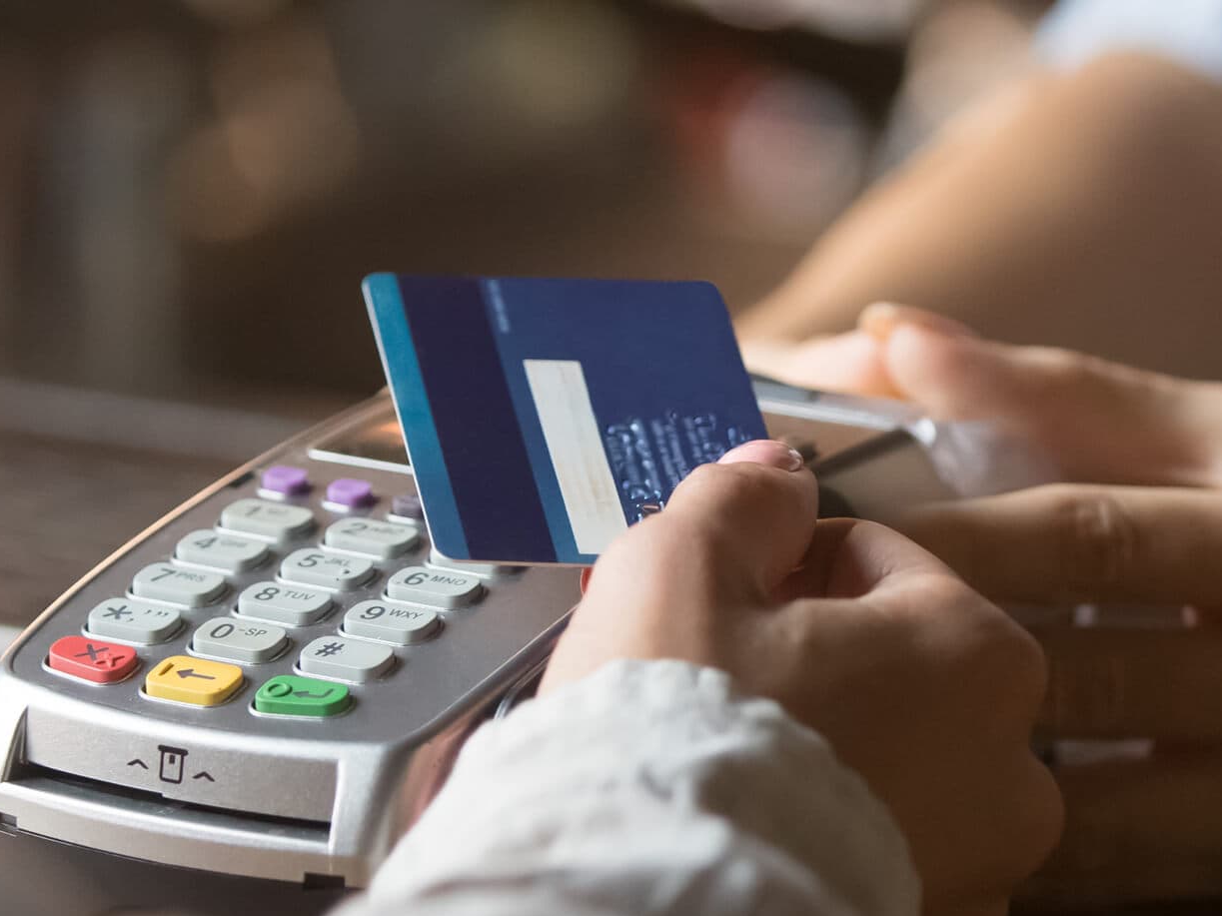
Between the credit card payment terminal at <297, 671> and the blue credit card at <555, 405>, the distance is 63mm.
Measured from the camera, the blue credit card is 373mm away.
